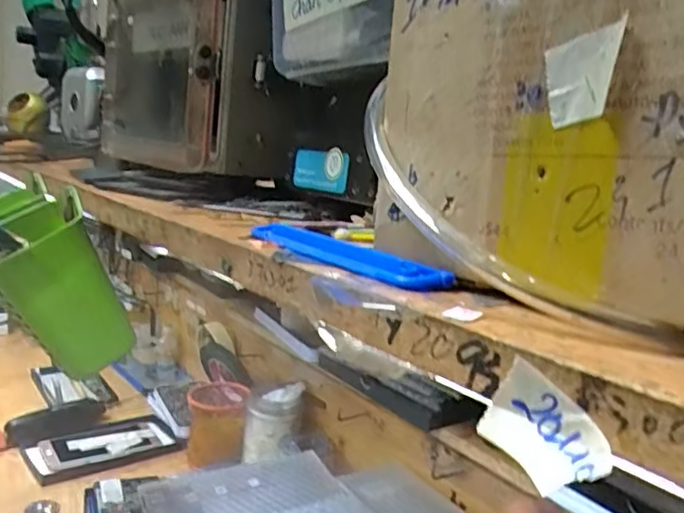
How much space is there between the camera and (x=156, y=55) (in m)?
0.507

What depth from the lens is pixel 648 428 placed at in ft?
0.430

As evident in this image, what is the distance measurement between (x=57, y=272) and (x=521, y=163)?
36.9cm

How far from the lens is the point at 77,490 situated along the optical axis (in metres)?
0.719

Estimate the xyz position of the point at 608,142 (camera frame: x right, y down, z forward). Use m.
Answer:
(0.073, -0.031, 0.167)

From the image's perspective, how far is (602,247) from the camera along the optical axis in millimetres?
171

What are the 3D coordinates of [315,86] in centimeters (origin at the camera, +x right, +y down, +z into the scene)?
(-1.7, -11.1, 39.6)

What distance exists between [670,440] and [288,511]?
0.437 meters

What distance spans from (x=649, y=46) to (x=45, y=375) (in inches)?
42.47

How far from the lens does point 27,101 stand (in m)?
1.020

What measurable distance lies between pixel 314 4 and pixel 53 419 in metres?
0.749

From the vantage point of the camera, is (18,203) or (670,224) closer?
(670,224)

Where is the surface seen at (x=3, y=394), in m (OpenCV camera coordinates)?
(-0.550, 0.225, 0.986)

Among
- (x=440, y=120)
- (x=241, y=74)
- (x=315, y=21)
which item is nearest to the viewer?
(x=440, y=120)

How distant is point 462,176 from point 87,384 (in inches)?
38.19

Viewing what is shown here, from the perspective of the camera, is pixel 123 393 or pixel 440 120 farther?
pixel 123 393

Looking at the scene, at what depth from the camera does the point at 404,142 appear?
0.230 m

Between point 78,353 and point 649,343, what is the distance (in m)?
0.410

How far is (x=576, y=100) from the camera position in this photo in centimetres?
17.3

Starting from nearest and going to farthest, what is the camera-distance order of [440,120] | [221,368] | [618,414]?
[618,414]
[440,120]
[221,368]

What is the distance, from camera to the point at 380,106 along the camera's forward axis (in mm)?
242

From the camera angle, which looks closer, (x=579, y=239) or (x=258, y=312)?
(x=579, y=239)

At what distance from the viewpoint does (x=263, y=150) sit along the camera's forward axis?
0.484m
